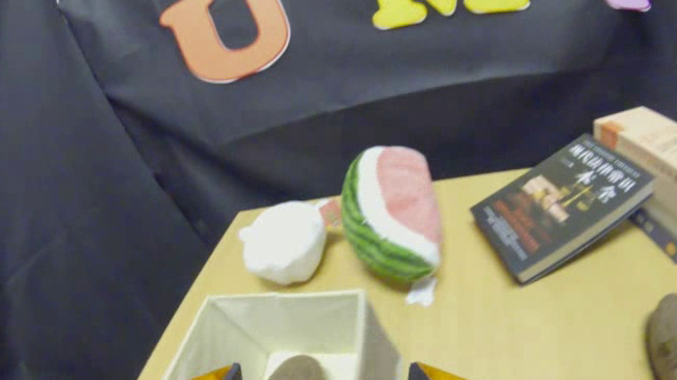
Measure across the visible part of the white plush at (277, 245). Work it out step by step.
Physical span ≈ 13.9 cm
Edges: (242, 253), (327, 236)
Span in pixels = √((327 − 242)² + (253 − 236)²) = 87 px
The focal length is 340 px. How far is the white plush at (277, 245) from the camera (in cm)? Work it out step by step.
Depth = focal length × physical span ÷ span in pixels = 340 × 13.9 ÷ 87 = 54.3 cm
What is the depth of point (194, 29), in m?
0.630
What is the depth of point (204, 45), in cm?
65.4
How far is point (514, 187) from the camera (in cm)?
48.5
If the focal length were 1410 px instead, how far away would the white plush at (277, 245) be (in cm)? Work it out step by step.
Depth = focal length × physical span ÷ span in pixels = 1410 × 13.9 ÷ 87 = 225.3 cm
